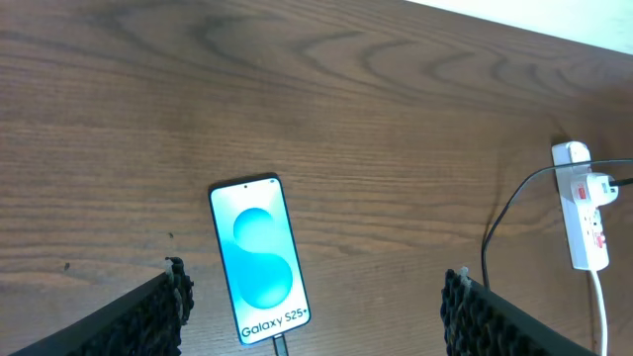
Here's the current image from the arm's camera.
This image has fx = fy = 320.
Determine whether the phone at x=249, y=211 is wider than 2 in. yes
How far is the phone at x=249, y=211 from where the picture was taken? 326 mm
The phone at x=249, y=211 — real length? 161 mm
